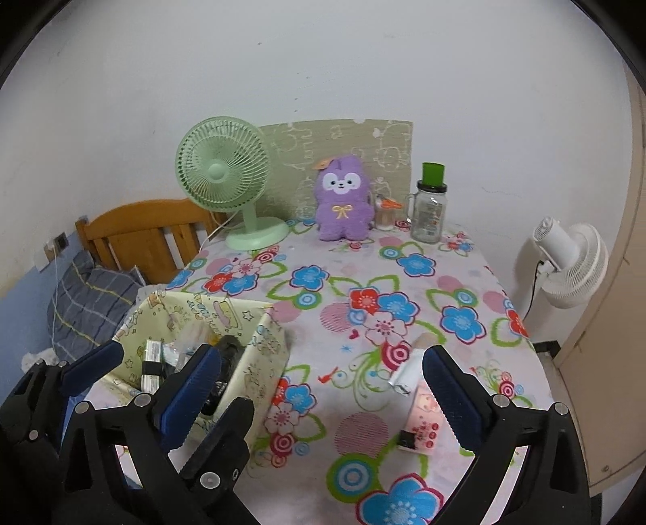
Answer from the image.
From the camera, how far is the spot at <418, 150>? Report lengths in centimetres. Return JSON.
Answer:
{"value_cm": 56.1}
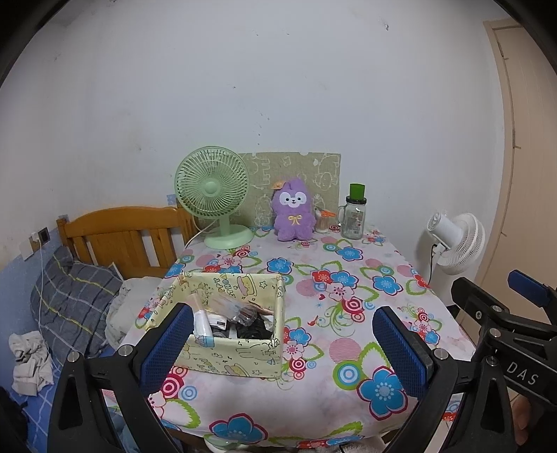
From the camera, how far is the spot at <180, 208>? Report lengths in centimetres. Return JSON.
Answer:
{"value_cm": 77.9}
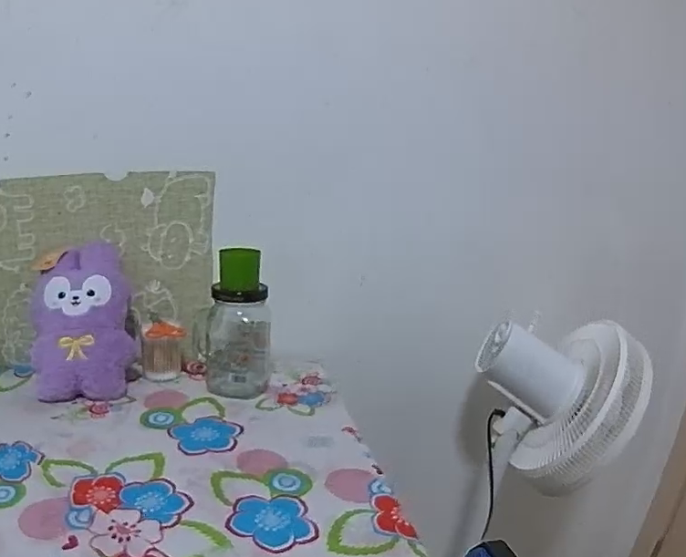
From the camera, how far is the spot at <564, 189>? Report lengths in centimetres. Return JSON.
Answer:
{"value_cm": 94.2}
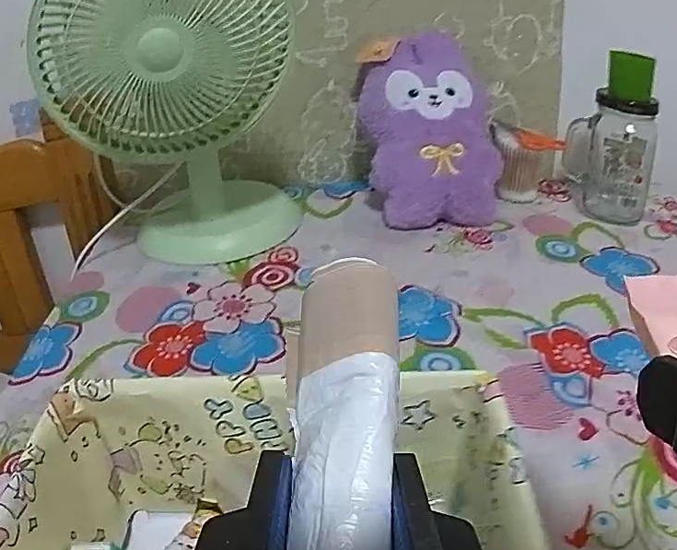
From the camera, how far is the spot at <369, 40>? Report lengths in centimetres. Return JSON.
Answer:
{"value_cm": 61.1}
